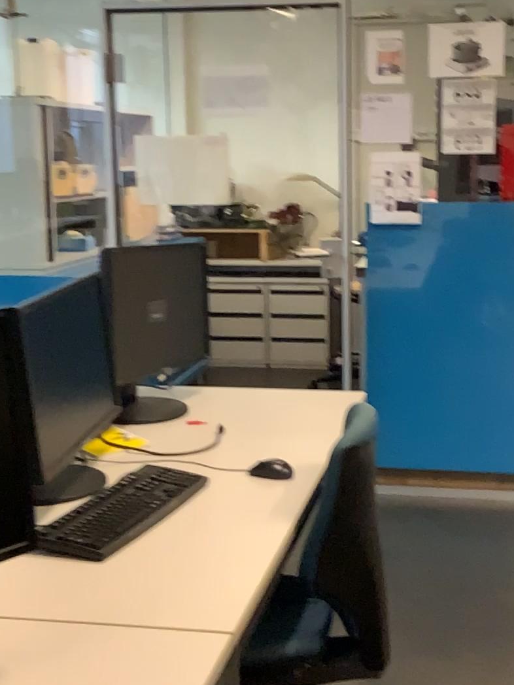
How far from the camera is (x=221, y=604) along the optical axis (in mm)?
1772

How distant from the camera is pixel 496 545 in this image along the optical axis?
3.89 meters

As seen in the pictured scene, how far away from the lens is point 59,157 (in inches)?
189

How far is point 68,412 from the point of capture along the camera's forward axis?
2347mm

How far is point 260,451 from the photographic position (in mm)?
2583

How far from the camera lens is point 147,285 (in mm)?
2920

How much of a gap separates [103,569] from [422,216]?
2725 millimetres

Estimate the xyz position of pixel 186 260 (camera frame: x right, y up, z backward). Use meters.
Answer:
(-0.21, 0.25, -3.14)

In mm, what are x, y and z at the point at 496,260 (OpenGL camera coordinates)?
(987, 337, -4256)

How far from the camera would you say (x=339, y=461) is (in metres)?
2.15

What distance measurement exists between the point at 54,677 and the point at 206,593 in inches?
13.3

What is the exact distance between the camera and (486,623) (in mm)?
3241

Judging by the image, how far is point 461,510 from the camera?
14.0 ft

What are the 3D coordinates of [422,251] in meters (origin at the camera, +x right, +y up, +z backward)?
(0.69, 0.38, -4.33)
